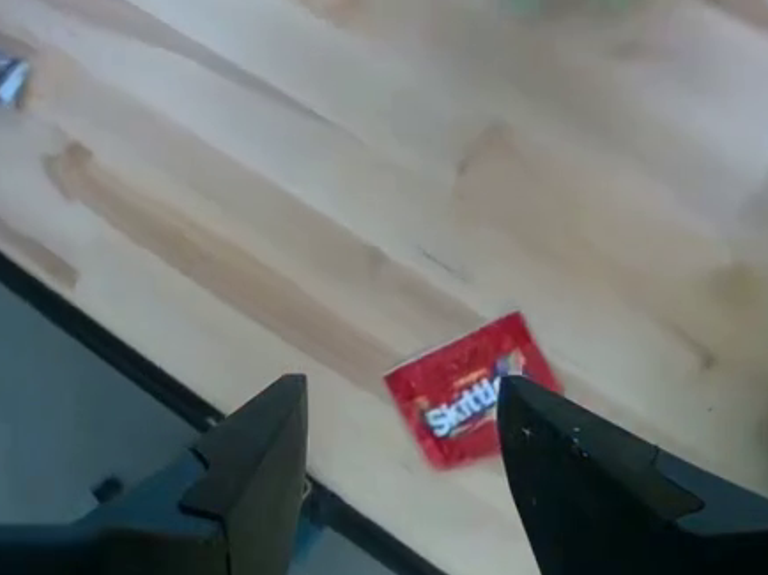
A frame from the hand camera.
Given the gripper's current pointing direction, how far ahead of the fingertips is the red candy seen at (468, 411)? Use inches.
7.1
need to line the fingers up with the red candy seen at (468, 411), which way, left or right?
right
